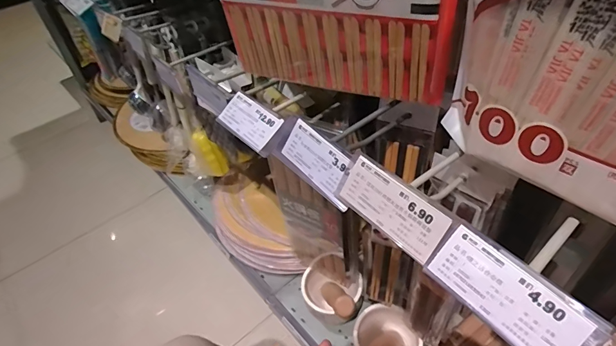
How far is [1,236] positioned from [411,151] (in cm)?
133.4

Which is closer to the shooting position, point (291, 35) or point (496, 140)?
point (496, 140)

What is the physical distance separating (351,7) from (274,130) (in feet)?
0.446

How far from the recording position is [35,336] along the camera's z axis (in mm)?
1064

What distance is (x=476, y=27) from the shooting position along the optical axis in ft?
0.830

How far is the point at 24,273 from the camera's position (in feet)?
3.648

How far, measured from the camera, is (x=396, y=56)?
0.335 meters

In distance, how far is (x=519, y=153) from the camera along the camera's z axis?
259 mm

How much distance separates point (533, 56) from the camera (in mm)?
221

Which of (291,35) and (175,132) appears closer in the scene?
(291,35)

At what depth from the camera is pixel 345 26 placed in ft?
1.103

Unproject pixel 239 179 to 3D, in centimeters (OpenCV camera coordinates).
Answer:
(-17.4, 1.7, 98.5)

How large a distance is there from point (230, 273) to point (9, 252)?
64.0 cm

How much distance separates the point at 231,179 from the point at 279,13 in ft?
2.191

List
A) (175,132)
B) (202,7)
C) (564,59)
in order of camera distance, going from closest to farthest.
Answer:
(564,59), (202,7), (175,132)

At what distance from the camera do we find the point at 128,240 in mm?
1195

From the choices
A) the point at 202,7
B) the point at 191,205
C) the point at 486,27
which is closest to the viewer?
the point at 486,27

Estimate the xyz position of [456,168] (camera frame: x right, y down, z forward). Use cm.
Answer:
(14.0, -0.5, 35.8)

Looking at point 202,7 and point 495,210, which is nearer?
point 495,210

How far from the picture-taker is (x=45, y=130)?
1.482m

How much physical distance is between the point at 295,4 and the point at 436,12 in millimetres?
124

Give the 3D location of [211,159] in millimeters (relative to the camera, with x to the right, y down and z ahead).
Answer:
(-212, -31, 848)

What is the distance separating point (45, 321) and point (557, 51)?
1319mm
